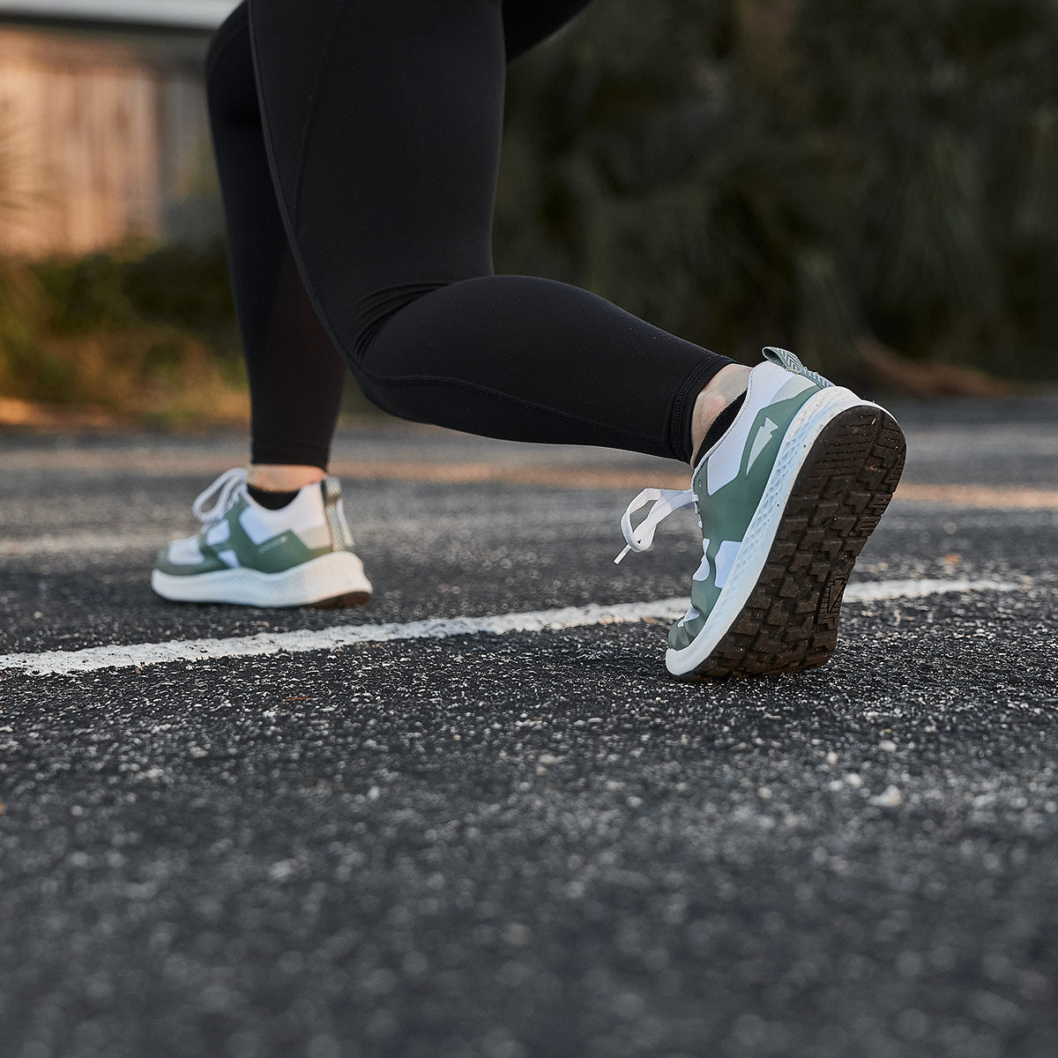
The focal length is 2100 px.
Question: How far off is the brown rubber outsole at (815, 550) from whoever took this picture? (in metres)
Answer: 1.52

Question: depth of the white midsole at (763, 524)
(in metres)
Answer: 1.51

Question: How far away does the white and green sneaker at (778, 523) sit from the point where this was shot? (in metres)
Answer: 1.50

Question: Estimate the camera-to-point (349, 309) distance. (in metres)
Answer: 1.67

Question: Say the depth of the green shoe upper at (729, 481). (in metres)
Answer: 1.52

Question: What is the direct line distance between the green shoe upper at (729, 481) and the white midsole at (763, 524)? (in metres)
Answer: 0.04

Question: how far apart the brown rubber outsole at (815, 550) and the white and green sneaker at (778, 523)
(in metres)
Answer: 0.04

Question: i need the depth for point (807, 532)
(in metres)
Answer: 1.51

